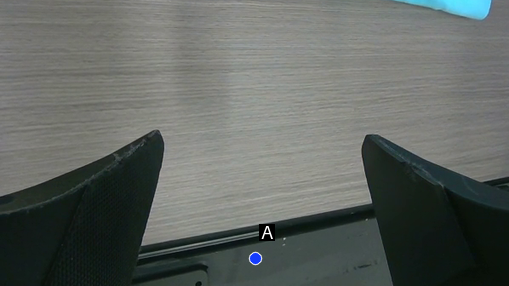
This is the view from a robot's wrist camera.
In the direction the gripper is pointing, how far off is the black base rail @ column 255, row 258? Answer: 1.3 cm.
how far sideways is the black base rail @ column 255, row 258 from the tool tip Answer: Left by 1.5 cm.
